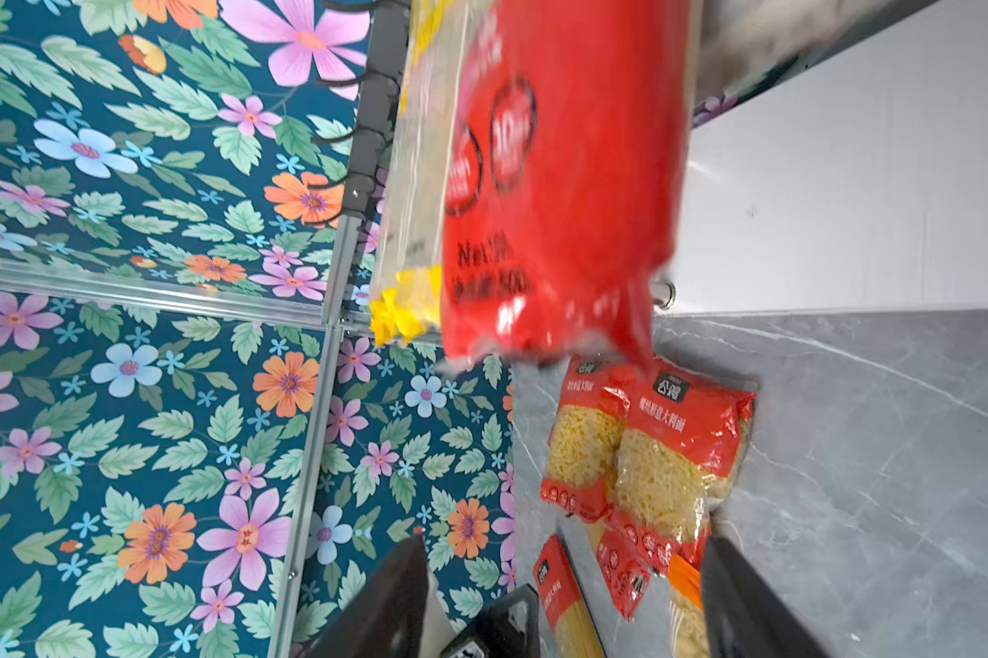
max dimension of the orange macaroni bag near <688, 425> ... 20.9 centimeters
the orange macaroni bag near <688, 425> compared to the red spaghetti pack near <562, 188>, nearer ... the red spaghetti pack
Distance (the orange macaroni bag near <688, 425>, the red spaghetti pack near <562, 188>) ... 43.7 centimeters
